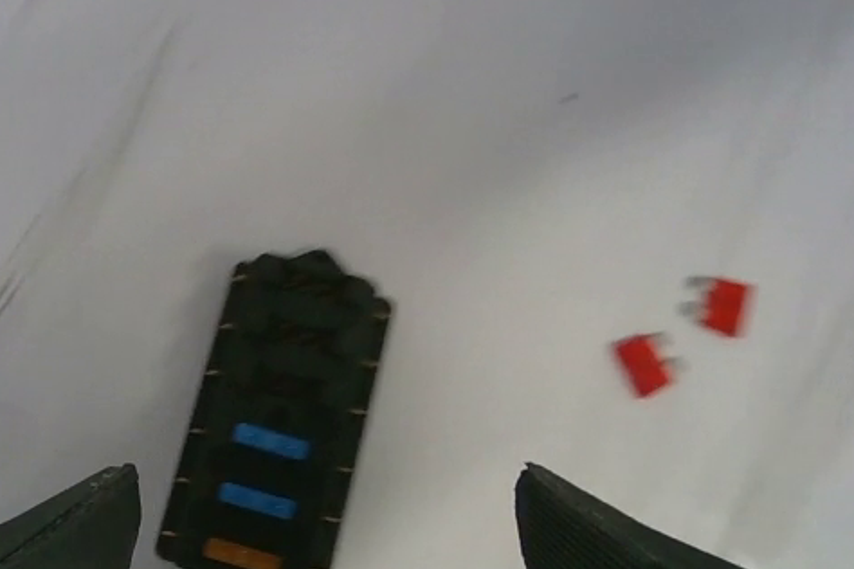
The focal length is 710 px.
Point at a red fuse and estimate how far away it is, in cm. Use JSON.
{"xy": [647, 370], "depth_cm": 23.0}
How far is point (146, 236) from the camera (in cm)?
22.6
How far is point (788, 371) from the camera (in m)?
0.235
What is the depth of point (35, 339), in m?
0.219
